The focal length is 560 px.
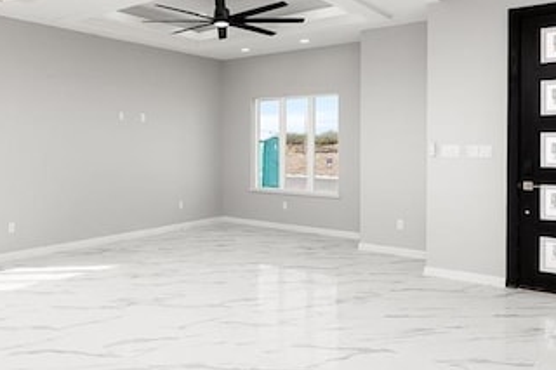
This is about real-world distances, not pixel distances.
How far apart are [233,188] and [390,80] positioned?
351cm

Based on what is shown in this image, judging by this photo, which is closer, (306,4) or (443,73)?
(443,73)

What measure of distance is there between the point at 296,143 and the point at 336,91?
1.13 metres

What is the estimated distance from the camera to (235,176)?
9784 mm

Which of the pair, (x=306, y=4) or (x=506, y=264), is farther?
(x=306, y=4)

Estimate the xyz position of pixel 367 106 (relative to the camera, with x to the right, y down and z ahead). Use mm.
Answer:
(1143, -1061, 7687)

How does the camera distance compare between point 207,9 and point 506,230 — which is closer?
point 506,230

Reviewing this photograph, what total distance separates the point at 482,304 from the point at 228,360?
2567mm

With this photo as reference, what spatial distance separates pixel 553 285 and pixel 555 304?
0.40 meters

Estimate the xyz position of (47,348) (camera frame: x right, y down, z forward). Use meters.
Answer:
(-1.55, 1.09, 3.62)

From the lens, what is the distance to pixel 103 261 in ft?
21.0

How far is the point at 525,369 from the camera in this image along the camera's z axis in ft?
12.4

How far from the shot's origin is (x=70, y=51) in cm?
691

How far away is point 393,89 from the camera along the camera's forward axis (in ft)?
24.6

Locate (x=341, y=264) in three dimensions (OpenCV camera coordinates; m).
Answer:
(0.68, 0.90, 6.72)

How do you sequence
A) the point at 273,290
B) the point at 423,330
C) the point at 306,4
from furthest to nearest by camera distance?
1. the point at 306,4
2. the point at 273,290
3. the point at 423,330

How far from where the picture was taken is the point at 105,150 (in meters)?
7.53

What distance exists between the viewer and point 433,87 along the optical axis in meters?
6.12

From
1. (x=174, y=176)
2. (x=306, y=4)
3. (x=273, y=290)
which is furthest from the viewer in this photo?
(x=174, y=176)

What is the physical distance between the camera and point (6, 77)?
610 cm

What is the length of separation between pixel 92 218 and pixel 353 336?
4.43 m

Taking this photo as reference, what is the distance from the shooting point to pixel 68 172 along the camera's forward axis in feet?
22.9

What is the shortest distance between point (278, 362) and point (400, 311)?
5.24 feet
